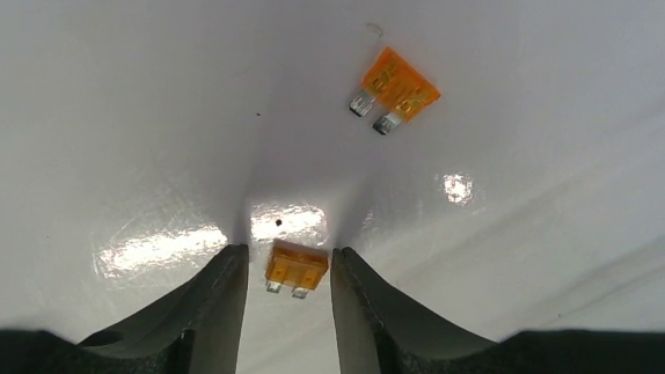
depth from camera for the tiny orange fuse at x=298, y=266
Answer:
15.0 centimeters or so.
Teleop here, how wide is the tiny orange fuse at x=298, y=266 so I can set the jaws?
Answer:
Just about 1.9 centimeters.
